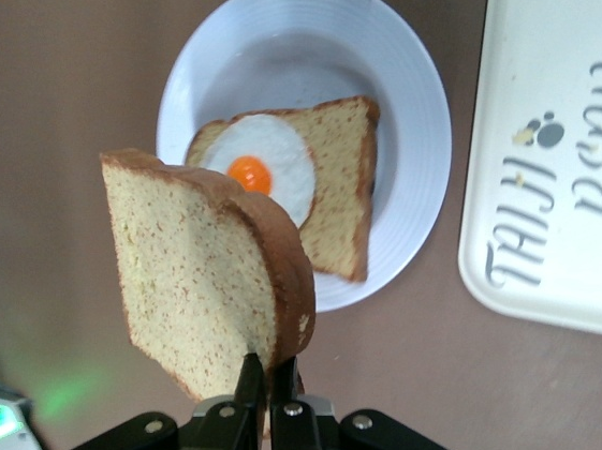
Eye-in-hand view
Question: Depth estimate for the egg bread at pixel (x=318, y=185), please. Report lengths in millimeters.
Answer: roughly 260 mm

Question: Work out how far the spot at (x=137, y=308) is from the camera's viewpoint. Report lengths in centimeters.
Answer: roughly 21.4 cm

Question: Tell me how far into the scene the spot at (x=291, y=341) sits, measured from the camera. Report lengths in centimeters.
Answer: roughly 14.4 cm

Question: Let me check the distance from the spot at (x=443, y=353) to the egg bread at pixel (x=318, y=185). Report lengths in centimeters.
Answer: roughly 14.4 cm

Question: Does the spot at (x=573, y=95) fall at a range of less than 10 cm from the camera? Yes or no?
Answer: no

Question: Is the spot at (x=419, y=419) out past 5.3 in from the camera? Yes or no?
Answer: yes

